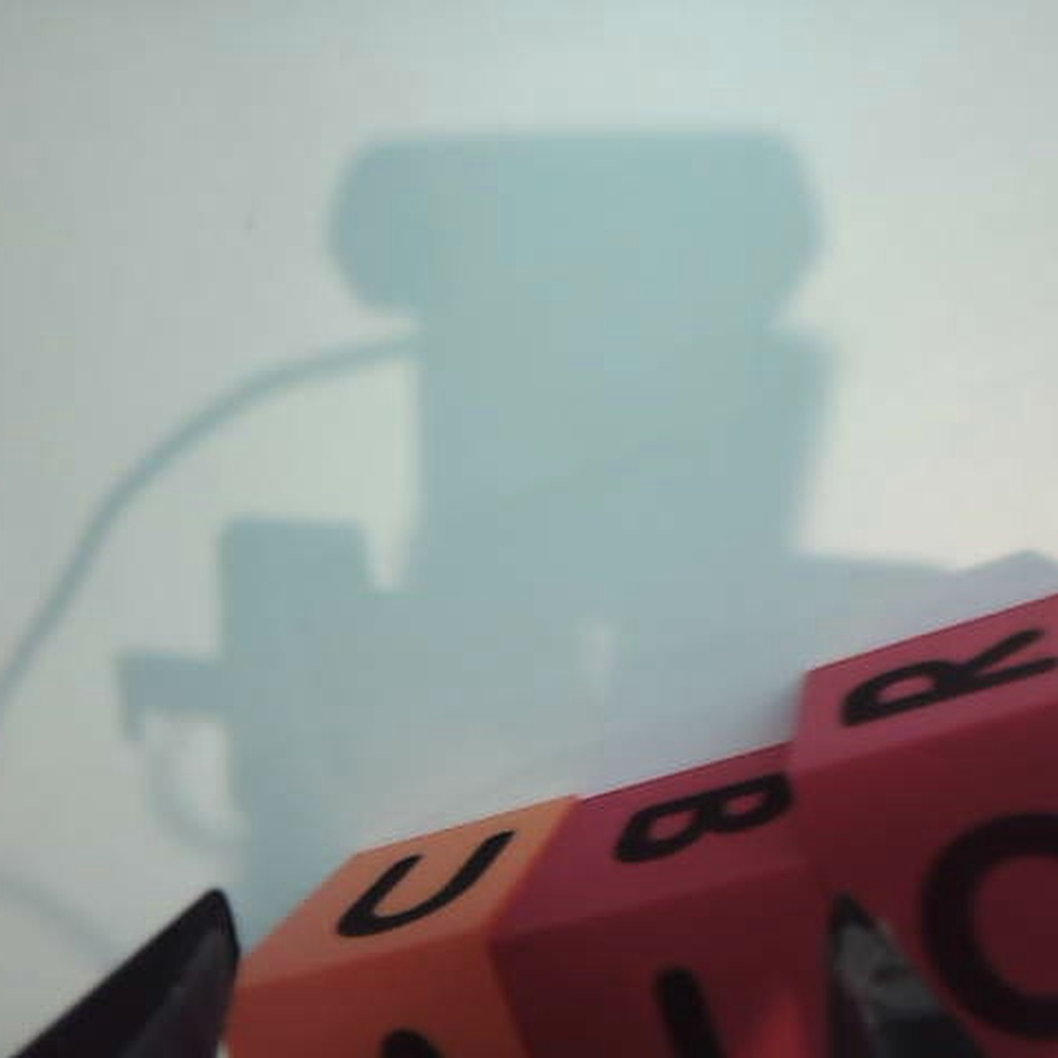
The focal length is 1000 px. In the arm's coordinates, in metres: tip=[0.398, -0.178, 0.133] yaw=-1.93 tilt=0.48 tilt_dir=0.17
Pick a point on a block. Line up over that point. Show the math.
Block: at (1003, 776)
Where the gripper would land: (705, 688)
Error right in the picture ≈ 0.047 m
Error up in the picture ≈ 0.005 m, ignoring height (the point only appears below the landing spot because of the viewpoint)
Picture right, in the arm's axes = (cos(yaw), sin(yaw)) = (cos(-1.93), sin(-1.93)) = (-0.352, -0.936)
Picture up, in the arm's axes = (-sin(yaw), cos(yaw)) = (0.936, -0.352)
Move = error right × picture right + error up × picture up = 0.047 × (-0.352, -0.936) + 0.005 × (0.936, -0.352) = (-0.012, -0.046) m
New position = tip + move = (0.398, -0.178) + (-0.012, -0.046) = (0.386, -0.224) m
Distance to move = √((-0.012)² + (-0.046)²) = 0.048 m
Lined up to begin with (within 0.02 m)? 0.048 ≥ 0.02, so no
